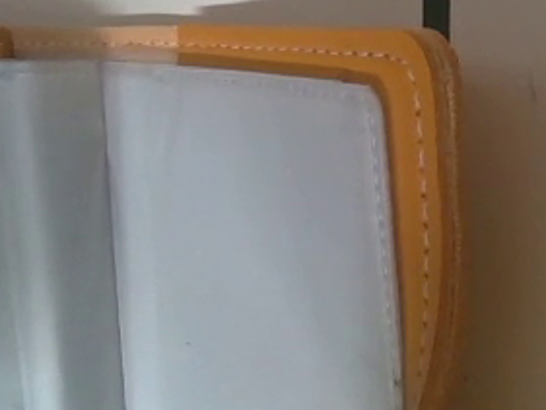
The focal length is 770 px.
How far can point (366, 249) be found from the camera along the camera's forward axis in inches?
3.63

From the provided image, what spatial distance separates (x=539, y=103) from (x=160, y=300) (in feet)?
0.219

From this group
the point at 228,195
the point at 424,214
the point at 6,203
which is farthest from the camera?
the point at 6,203

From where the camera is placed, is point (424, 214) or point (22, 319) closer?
point (424, 214)

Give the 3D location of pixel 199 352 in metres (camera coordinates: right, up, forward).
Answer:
(-0.011, -0.022, 0.119)

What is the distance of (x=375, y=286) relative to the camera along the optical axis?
0.302 feet

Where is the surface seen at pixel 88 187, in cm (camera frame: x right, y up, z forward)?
(-2.9, 0.3, 13.0)

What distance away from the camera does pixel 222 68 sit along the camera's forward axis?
0.108 meters

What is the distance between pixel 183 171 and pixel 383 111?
1.49 inches

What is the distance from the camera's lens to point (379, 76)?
8.8cm

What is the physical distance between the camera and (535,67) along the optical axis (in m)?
0.086

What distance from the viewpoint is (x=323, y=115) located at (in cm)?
9.3

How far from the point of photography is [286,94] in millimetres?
97

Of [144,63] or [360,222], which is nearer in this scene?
[360,222]

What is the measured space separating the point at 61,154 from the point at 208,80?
0.033 m

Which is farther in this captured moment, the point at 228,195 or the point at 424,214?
the point at 228,195

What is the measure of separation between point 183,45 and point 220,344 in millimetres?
44

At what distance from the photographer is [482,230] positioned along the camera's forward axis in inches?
3.70

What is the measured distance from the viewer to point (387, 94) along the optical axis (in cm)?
8.7

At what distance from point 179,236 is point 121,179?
0.016 metres

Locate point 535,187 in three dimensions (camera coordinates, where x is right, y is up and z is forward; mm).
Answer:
(31, 2, 88)

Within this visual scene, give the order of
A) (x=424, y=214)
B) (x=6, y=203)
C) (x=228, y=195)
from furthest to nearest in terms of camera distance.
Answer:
(x=6, y=203) > (x=228, y=195) > (x=424, y=214)

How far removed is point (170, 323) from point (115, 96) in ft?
0.119
